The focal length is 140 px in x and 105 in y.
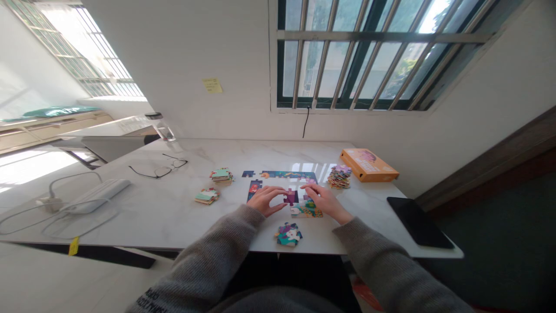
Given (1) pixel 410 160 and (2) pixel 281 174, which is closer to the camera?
(2) pixel 281 174

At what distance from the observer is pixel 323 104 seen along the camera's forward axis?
0.82 m

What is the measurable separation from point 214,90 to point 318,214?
0.84 metres

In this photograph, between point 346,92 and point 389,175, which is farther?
point 346,92

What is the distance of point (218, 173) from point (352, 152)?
58.9 cm

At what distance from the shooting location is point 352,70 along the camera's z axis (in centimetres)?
70.6

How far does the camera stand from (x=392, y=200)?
1.493 feet

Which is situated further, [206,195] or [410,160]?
[410,160]

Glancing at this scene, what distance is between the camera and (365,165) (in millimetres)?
545

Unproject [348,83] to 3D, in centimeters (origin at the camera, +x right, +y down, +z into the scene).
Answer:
(37.7, -54.1, 74.4)

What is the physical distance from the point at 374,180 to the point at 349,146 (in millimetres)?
387

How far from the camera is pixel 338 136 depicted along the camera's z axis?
832 mm

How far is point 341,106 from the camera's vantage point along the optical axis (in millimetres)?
813

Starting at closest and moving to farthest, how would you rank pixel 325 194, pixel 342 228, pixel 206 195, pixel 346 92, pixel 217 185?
pixel 342 228
pixel 325 194
pixel 206 195
pixel 217 185
pixel 346 92

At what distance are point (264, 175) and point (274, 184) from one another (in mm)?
73

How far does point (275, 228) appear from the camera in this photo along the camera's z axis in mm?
356

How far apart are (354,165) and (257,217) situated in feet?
1.55

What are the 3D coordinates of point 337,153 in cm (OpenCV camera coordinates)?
(31.8, -3.3, 74.7)

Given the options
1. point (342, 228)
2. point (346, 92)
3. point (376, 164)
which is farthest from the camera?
point (346, 92)

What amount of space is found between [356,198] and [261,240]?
0.35 metres

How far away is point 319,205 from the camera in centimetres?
36.0

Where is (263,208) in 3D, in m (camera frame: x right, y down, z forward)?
(-0.039, 0.169, 0.348)

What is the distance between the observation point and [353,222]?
0.31m
